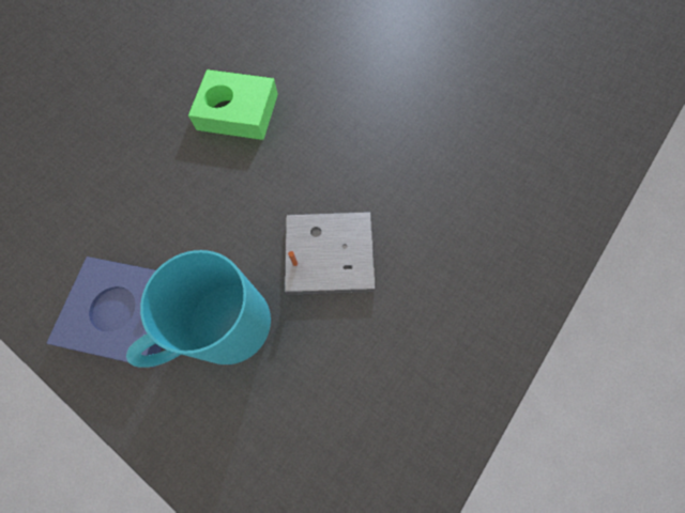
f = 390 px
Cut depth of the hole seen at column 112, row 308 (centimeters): 0.6
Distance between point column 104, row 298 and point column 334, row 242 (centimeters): 23.0
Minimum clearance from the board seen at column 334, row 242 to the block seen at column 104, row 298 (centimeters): 10.4
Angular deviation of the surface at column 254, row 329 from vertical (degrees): 0
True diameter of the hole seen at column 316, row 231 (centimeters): 1.2
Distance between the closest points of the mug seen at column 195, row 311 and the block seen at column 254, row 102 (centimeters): 17.7
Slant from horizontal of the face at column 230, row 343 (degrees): 90
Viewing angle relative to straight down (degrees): 20
